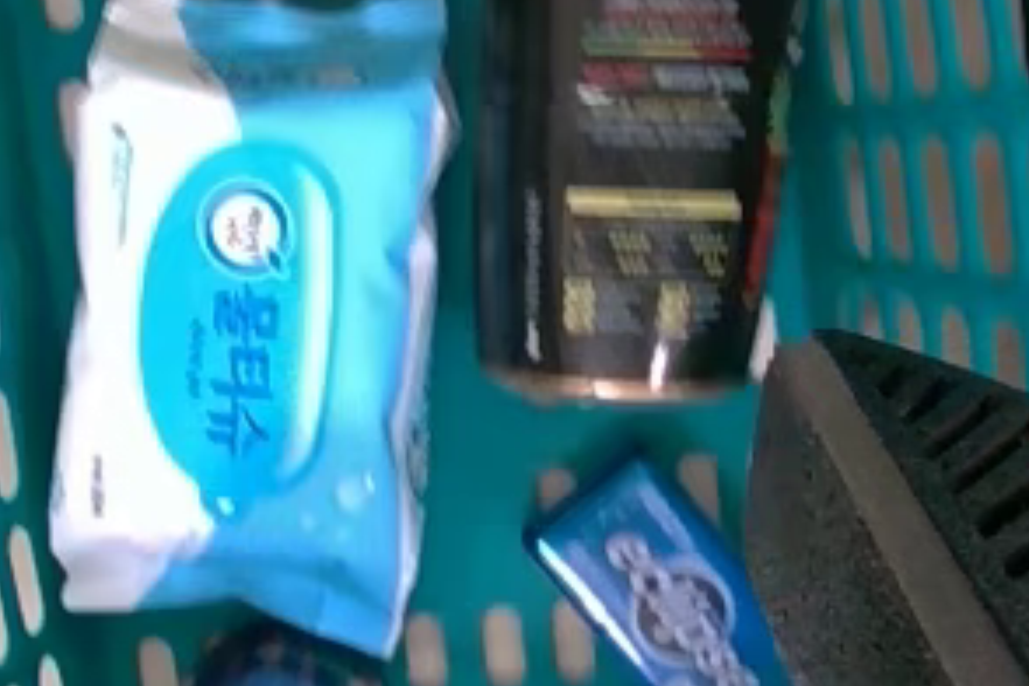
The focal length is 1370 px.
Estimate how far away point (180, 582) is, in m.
0.322
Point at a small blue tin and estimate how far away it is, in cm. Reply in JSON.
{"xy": [638, 554], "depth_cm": 32.2}
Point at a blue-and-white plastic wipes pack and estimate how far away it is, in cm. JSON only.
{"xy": [257, 141], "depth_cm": 29.2}
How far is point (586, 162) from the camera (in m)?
0.274
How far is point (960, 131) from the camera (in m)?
0.252
